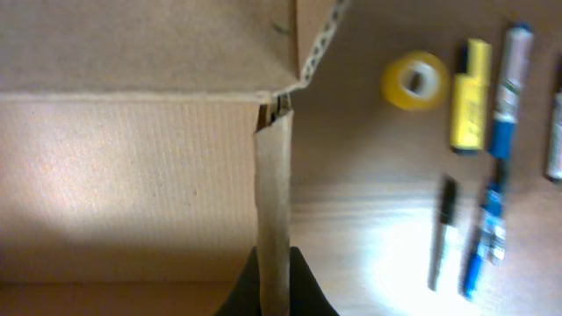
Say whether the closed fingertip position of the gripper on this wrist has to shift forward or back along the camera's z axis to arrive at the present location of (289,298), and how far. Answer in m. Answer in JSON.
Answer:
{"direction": "back", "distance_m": 0.033}

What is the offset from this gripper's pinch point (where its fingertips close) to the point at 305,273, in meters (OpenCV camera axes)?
(0.007, -0.005, -0.023)

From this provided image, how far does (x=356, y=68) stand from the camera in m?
0.29

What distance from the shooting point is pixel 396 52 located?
29.0 cm

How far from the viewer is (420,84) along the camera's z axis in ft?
0.94

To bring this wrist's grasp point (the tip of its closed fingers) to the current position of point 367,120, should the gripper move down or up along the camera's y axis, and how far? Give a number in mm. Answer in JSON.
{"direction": "up", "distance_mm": 73}

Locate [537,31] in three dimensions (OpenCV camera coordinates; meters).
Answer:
(0.279, -0.139, 0.309)

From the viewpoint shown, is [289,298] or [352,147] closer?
[289,298]

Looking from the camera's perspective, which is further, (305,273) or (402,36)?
(402,36)

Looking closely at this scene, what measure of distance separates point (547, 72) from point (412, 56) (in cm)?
17.6

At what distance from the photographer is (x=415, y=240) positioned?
1.059ft

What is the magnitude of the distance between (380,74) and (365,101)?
0.03 m

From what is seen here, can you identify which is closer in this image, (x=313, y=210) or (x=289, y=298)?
(x=289, y=298)

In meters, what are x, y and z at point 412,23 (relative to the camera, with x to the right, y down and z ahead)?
(0.132, -0.138, 0.289)

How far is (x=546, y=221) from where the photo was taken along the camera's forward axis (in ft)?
1.13

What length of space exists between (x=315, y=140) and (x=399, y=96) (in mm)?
94

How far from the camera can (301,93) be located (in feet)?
0.93

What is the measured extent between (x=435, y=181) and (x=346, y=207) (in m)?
0.11

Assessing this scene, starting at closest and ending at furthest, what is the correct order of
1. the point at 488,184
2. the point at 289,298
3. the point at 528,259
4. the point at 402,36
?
the point at 289,298 → the point at 402,36 → the point at 488,184 → the point at 528,259

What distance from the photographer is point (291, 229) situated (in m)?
0.30

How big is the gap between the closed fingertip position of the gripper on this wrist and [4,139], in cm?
15.1

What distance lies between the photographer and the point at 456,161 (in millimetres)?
316

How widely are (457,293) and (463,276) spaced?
0.02 meters

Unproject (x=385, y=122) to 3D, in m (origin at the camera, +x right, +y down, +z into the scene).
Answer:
(0.108, -0.038, 0.299)

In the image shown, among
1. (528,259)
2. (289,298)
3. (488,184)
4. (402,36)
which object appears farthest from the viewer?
(528,259)

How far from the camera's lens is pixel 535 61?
0.31 metres

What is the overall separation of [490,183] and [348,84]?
0.20 metres
